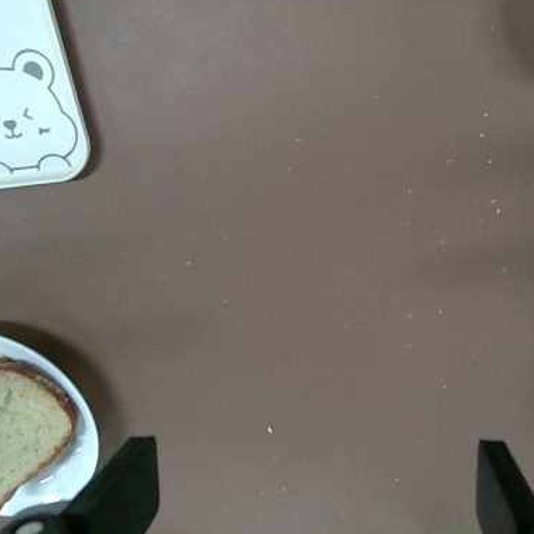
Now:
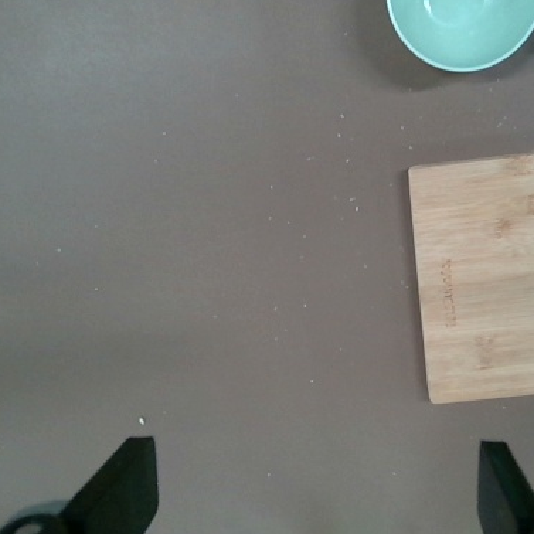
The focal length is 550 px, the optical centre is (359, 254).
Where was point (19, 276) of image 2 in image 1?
[148, 290]
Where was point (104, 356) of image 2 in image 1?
[233, 366]
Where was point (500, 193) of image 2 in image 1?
out of view
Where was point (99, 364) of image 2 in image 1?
[228, 375]
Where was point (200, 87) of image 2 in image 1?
[336, 90]
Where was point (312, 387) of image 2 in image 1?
[445, 392]
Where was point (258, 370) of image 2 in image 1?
[390, 377]
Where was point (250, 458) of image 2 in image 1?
[378, 463]
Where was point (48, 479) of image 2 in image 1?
[177, 486]
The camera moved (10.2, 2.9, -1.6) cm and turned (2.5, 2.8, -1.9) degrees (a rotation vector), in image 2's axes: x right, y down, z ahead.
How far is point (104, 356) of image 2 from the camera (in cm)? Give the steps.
Same point in image 1: (233, 366)
Lens distortion: small
Without the rotation = (233, 366) rotated by (-2.5, -2.8, 1.9) degrees = (199, 388)
Parallax in x = 199 - 104 = 95 px
Pixels from centre = 199 - 359 = -160 px
Depth = (focal length * move right - pixels from centre * move ahead) / parallax = (550 * 10.2 - (-160) * (-1.6)) / 95 = (5610 - 256) / 95 = 5354 / 95 = 56.4 cm
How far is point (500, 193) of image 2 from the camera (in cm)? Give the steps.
Same point in image 1: out of view, so can't triangulate
Estimated depth: about 48.8 cm
